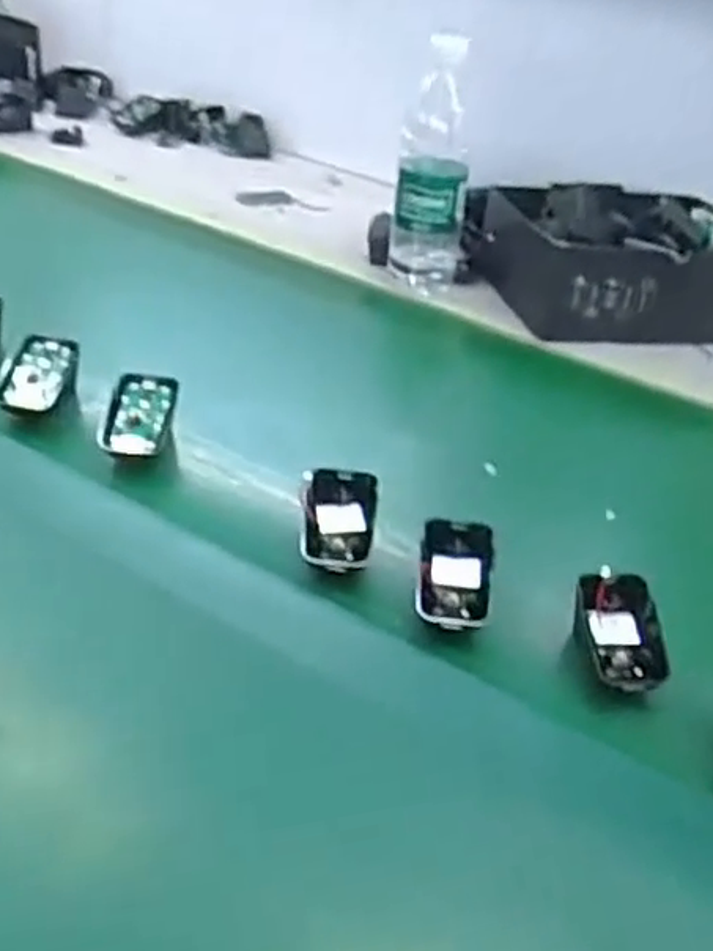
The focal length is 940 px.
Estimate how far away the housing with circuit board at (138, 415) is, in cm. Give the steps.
Endpoints: (138, 373), (138, 458)
Actual size ≈ 6.0 cm
Apparent size = 458 - 373 = 85 px
Depth = focal length × actual size / apparent size = 940 × 6.0 / 85 = 66.4 cm
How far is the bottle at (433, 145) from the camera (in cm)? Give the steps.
Endpoints: (438, 33), (425, 289)
Actual size ≈ 23.9 cm
Apparent size = √((438 - 425)² + (289 - 33)²) = 256 px
Depth = focal length × actual size / apparent size = 940 × 23.9 / 256 = 87.8 cm
